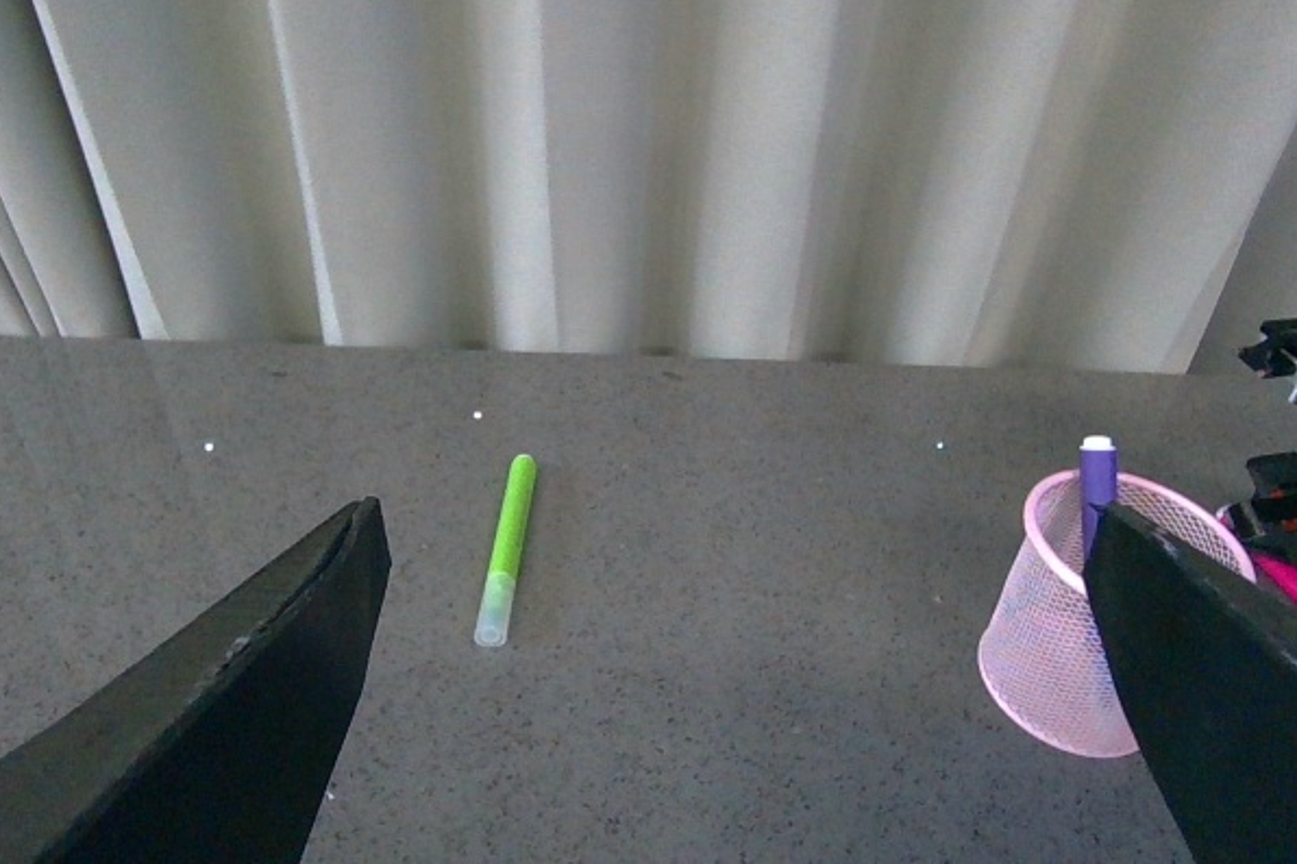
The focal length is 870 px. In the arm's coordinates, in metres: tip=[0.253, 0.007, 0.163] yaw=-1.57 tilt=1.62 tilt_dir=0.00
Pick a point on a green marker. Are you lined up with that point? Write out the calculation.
Green marker: pixel (492, 619)
Spot straight below the gripper: below the image
Error right in the image ≈ -0.078 m
Error up in the image ≈ 0.243 m
Image right, in the arm's axes = (cos(yaw), sin(yaw)) = (cos(-1.57), sin(-1.57)) = (0.001, -1.000)
Image up, in the arm's axes = (-sin(yaw), cos(yaw)) = (1.000, 0.001)
Move = error right * image right + error up * image up = -0.078 * (0.001, -1.000) + 0.243 * (1.000, 0.001) = (0.243, 0.078) m
New position = tip + move = (0.253, 0.007) + (0.243, 0.078) = (0.496, 0.085) m
Length of the move = sqrt(0.243^2 + 0.078^2) = 0.255 m
Lined up (within 0.02 m)? 0.255 >= 0.02, so no
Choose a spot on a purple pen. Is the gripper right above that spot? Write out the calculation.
Purple pen: pixel (1097, 449)
Spot straight below the gripper: below the image
Error right in the image ≈ 0.199 m
Error up in the image ≈ 0.244 m
Image right, in the arm's axes = (cos(yaw), sin(yaw)) = (cos(-1.57), sin(-1.57)) = (0.001, -1.000)
Image up, in the arm's axes = (-sin(yaw), cos(yaw)) = (1.000, 0.001)
Move = error right * image right + error up * image up = 0.199 * (0.001, -1.000) + 0.244 * (1.000, 0.001) = (0.244, -0.199) m
New position = tip + move = (0.253, 0.007) + (0.244, -0.199) = (0.497, -0.192) m
Length of the move = sqrt(0.244^2 + (-0.199)^2) = 0.315 m
Lined up (within 0.02 m)? 0.315 >= 0.02, so no
